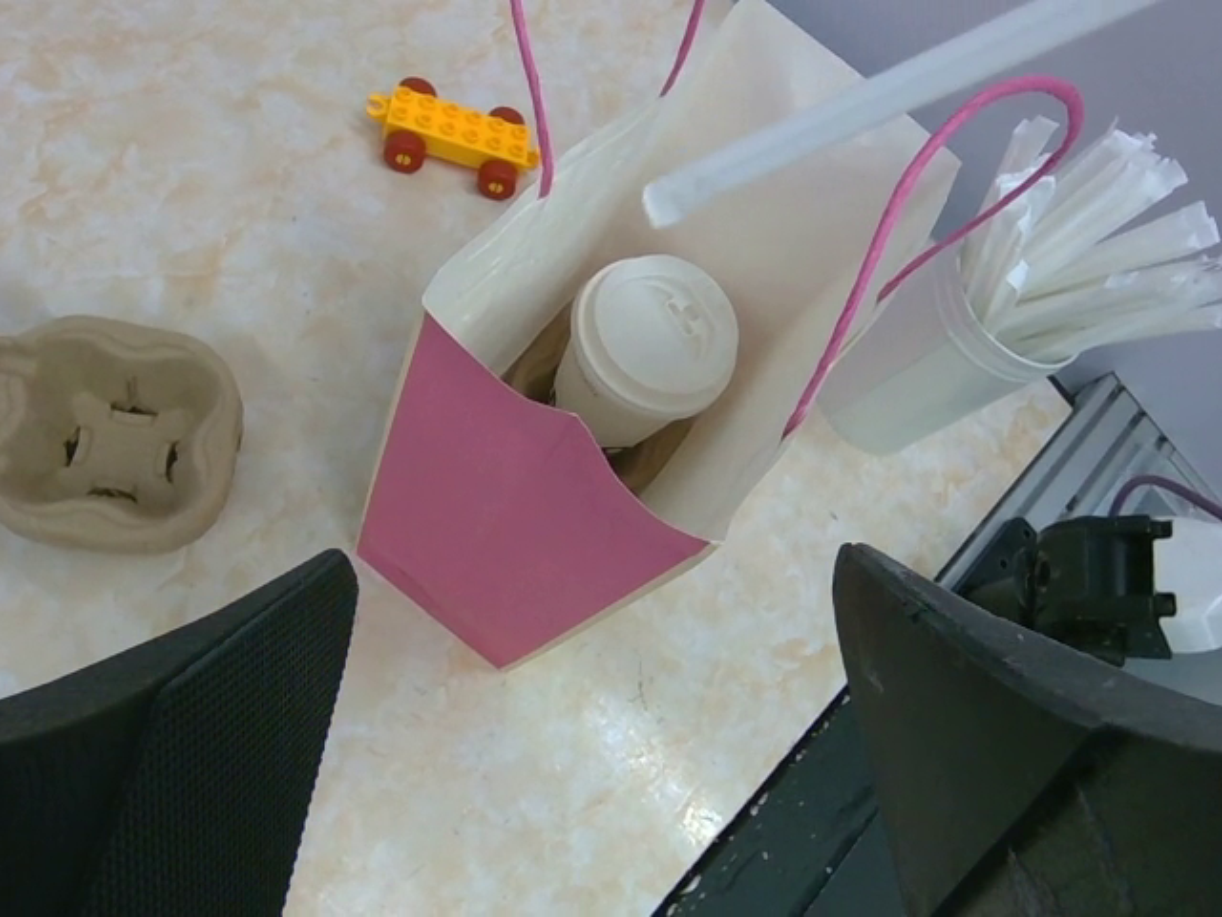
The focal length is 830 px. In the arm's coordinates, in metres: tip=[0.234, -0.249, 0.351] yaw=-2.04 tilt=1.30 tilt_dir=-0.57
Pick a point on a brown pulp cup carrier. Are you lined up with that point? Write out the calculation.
Brown pulp cup carrier: at (71, 421)
Spot straight below the gripper: (382, 732)
Gap right in the picture ≈ -0.169 m
Gap up in the picture ≈ 0.136 m
Picture right, in the arm's axes = (cos(yaw), sin(yaw)) = (cos(-2.04), sin(-2.04)) = (-0.452, -0.892)
Picture up, in the arm's axes = (-sin(yaw), cos(yaw)) = (0.892, -0.452)
Move = gap right × picture right + gap up × picture up = -0.169 × (-0.452, -0.892) + 0.136 × (0.892, -0.452) = (0.198, 0.089) m
Goal = tip + move = (0.234, -0.249) + (0.198, 0.089) = (0.432, -0.160) m
Distance to move = √(0.198² + 0.089²) = 0.217 m
Lined up (within 0.02 m)? 0.217 ≥ 0.02, so no
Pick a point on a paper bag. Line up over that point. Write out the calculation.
Paper bag: at (510, 533)
Spot straight below the gripper: (382, 732)
Gap right in the picture ≈ 0.020 m
Gap up in the picture ≈ 0.055 m
Picture right, in the arm's axes = (cos(yaw), sin(yaw)) = (cos(-2.04), sin(-2.04)) = (-0.452, -0.892)
Picture up, in the arm's axes = (-sin(yaw), cos(yaw)) = (0.892, -0.452)
Move = gap right × picture right + gap up × picture up = 0.020 × (-0.452, -0.892) + 0.055 × (0.892, -0.452) = (0.040, -0.043) m
Goal = tip + move = (0.234, -0.249) + (0.040, -0.043) = (0.274, -0.292) m
Distance to move = √(0.040² + (-0.043)²) = 0.059 m
Lined up already (within 0.02 m)? 0.059 ≥ 0.02, so no
